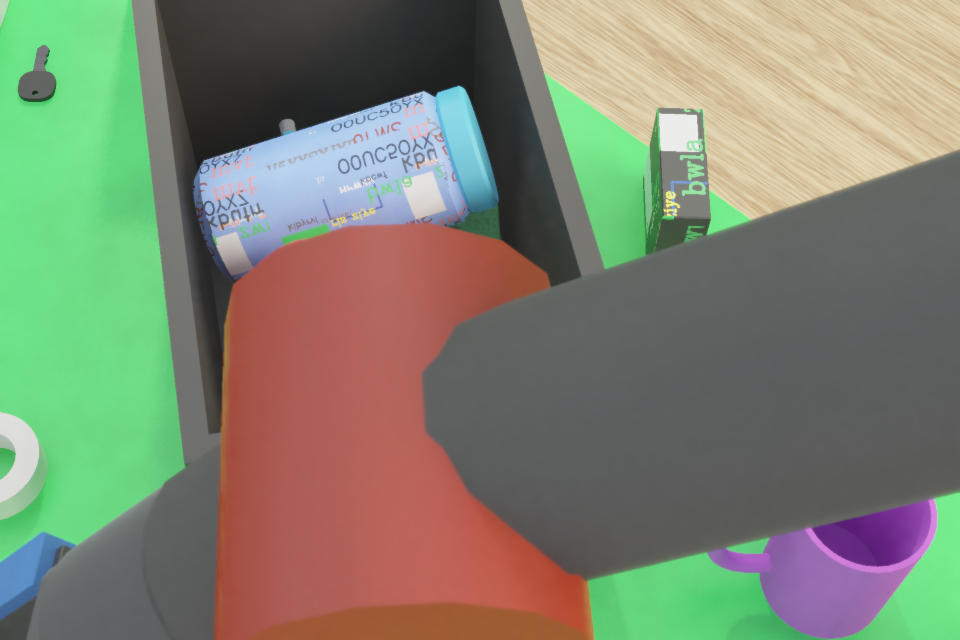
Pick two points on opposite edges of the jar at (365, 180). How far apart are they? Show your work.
Actual size ≈ 14.6 cm
Edges: (202, 231), (484, 144)
Size in the image = √((484 − 202)² + (231 − 144)²) = 295 px
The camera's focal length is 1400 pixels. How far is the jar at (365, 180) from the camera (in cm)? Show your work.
Distance = focal length × actual size / size in the image = 1400 × 14.6 / 295 = 69.3 cm
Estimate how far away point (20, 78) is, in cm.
91.7
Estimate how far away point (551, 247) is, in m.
0.707
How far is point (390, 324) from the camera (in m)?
0.361
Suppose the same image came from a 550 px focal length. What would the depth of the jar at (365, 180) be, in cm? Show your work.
Distance = focal length × actual size / size in the image = 550 × 14.6 / 295 = 27.2 cm
